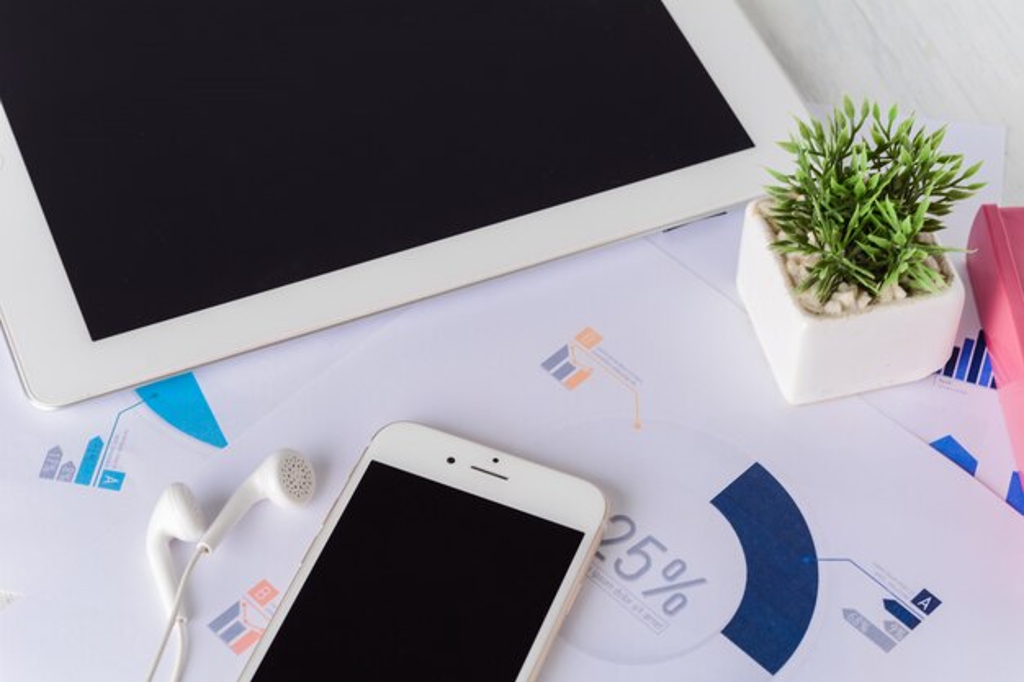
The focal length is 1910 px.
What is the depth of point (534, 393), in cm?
57.8
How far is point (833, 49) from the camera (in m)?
0.67
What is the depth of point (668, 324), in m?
0.59
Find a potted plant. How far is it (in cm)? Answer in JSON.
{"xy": [854, 255], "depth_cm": 53.5}
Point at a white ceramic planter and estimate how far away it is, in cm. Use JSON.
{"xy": [839, 337], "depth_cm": 54.5}
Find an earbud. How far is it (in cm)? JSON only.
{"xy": [169, 529], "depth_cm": 54.8}
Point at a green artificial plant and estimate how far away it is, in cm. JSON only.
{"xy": [867, 201], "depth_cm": 52.3}
